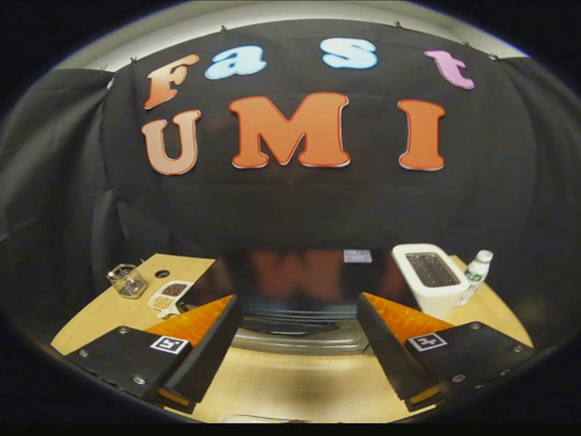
> Say how far the grey glassy panel located at [298, 342] is from point [332, 356]. Use mm. A rough figure will do. Answer in a sentence.
The actual distance between the grey glassy panel located at [298, 342] and point [332, 356] is close to 83 millimetres.
> what's the real distance the wooden table located at [293, 385] to point [120, 285]
Use mm. A rough figure will do. Answer in a sentence.
distance from the wooden table located at [293, 385] to point [120, 285] is roughly 583 millimetres
> From the camera, how far is the grey glassy panel located at [298, 342]? Use mm. A rough figure will do. Answer in a sentence.
The scene depth at the grey glassy panel located at [298, 342] is 346 millimetres.
> From point [130, 301], how far is point [416, 365]? Use mm. A rough figure will do. Answer in a sentence.
Point [130, 301] and point [416, 365] are 755 millimetres apart.
> I'd like the distance from the camera to the wooden table located at [293, 385]. Use mm. A rough figure will do. Answer in a sentence.
The wooden table located at [293, 385] is at a depth of 301 millimetres.
> Camera distance of point [120, 285]? Use mm. A rough figure will do. Answer in a sentence.
The picture puts point [120, 285] at a depth of 521 millimetres.
> What depth does the camera see point [416, 365] at? Use mm. A rough figure will do. Answer in a sentence.
The camera sees point [416, 365] at a depth of 62 millimetres.
> Judge whether point [281, 386] lies more than 750 millimetres away from the camera. Answer yes or no.
no
